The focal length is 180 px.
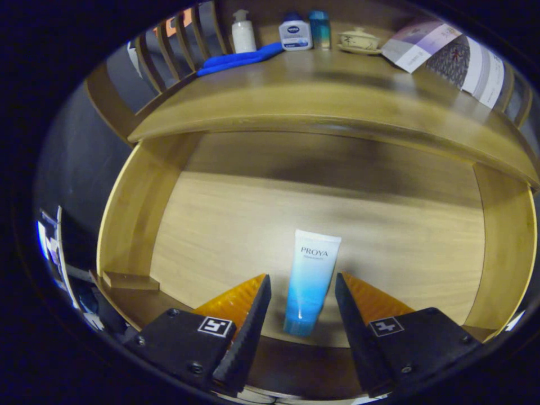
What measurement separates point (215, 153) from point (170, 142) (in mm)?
82

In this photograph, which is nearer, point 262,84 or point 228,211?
point 262,84

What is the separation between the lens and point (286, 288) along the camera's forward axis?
17.0cm

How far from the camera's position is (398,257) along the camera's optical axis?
0.490 ft

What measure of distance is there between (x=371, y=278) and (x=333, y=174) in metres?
0.149

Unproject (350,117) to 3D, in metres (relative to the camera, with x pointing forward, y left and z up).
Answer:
(0.096, -0.048, 0.064)

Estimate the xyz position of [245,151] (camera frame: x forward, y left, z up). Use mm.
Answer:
(266, 40, 88)

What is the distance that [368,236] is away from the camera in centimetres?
17.0

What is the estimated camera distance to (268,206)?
0.216 m

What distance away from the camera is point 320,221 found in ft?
0.631

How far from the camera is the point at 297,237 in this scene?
187mm

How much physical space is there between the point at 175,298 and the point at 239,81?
32.6 cm

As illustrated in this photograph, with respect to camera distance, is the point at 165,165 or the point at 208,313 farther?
the point at 165,165

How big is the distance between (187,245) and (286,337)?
176 millimetres

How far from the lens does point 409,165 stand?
19.1 centimetres

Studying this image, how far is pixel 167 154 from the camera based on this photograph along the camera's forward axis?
0.238 m

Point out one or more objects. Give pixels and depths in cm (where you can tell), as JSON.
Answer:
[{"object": "slim teal bottle", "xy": [319, 29]}, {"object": "saucer", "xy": [359, 51]}, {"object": "countertop", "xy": [335, 95], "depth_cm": 11.1}, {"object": "white pump bottle", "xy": [243, 32]}, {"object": "blue cloth", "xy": [239, 59]}, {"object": "printed leaflet", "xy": [448, 56]}]

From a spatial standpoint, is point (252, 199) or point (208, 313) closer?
point (208, 313)
